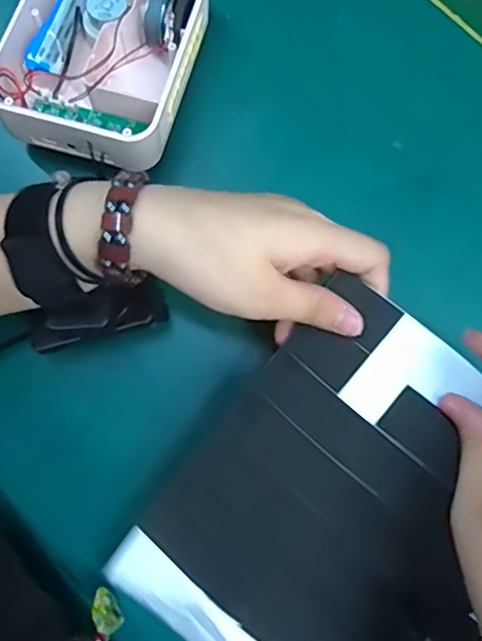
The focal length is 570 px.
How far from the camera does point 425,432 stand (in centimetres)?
26.5

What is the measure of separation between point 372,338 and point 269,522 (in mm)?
109

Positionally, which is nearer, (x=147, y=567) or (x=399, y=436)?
(x=399, y=436)

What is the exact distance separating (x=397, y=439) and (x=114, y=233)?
0.511 feet

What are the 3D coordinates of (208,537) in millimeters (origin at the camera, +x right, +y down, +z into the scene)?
(-17, 108, 304)

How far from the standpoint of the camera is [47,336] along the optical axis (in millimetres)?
297

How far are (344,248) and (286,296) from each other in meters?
0.033

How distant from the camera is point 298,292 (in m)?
0.253

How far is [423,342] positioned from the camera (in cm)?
26.2

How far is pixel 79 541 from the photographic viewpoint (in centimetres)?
32.2

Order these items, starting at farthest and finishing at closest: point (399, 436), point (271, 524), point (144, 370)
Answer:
point (144, 370) > point (271, 524) > point (399, 436)

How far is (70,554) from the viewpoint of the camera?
1.048ft

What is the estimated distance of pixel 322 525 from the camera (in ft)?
0.965

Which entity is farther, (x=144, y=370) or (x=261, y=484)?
(x=144, y=370)

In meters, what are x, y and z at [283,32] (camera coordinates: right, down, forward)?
(0.028, -0.185, 0.345)

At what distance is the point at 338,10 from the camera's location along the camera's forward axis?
0.345 metres

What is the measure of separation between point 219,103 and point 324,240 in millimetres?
142

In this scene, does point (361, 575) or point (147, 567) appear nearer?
point (361, 575)

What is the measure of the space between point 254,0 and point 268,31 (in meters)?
0.025

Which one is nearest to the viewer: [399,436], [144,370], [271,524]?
[399,436]

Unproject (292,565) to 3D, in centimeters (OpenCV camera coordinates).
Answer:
(2.4, 11.7, 29.5)

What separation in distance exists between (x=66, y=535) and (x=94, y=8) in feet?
0.966

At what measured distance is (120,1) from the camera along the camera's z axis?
1.004 ft
